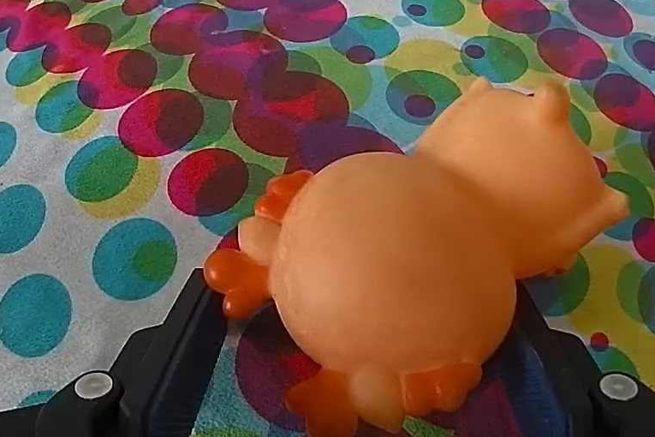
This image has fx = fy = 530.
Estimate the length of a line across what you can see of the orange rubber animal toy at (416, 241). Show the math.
True size ≈ 4.5 cm
Edges: (368, 152), (483, 363)
Apparent size = sqrt((483 - 368)^2 + (363 - 152)^2) = 240 px
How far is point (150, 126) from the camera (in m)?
0.160
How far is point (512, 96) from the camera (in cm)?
10.3
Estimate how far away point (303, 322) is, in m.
0.090
